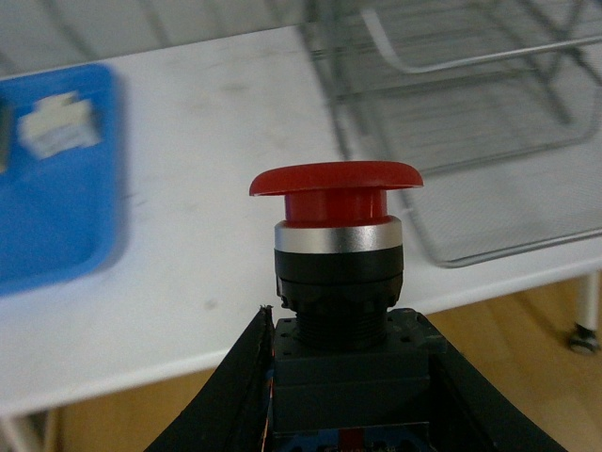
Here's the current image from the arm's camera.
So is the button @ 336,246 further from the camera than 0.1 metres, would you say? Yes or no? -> No.
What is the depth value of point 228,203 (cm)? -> Approximately 43.0 centimetres.
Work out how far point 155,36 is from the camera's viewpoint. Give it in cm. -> Roughly 54.8 centimetres from the viewpoint.
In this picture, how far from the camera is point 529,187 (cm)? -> I'd estimate 41.4 centimetres.
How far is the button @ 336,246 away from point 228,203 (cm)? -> Approximately 36.7 centimetres.
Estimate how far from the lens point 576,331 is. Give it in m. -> Its depth is about 1.067 metres.
